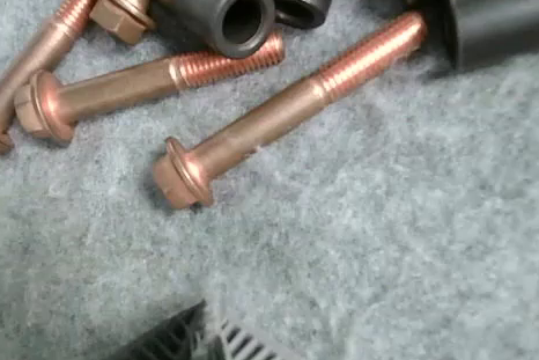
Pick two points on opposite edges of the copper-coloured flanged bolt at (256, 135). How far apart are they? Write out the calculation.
Actual size ≈ 6.2 cm
Edges: (160, 187), (390, 65)
Size in the image = √((390 − 160)² + (187 − 65)²) = 260 px
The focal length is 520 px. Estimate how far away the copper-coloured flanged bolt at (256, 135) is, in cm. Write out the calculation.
Depth = focal length × actual size ÷ size in the image = 520 × 6.2 ÷ 260 = 12.4 cm
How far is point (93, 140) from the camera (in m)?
0.144
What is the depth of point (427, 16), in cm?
12.2
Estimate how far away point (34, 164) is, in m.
0.149
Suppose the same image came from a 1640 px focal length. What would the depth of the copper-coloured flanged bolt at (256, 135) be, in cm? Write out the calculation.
Depth = focal length × actual size ÷ size in the image = 1640 × 6.2 ÷ 260 = 39.1 cm
